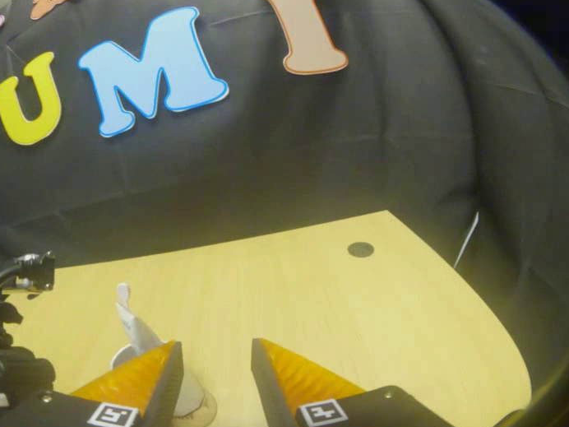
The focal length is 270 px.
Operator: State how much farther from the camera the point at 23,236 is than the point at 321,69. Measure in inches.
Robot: 3.4
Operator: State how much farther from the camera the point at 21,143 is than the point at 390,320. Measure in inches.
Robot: 6.1
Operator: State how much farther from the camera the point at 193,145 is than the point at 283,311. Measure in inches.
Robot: 7.2
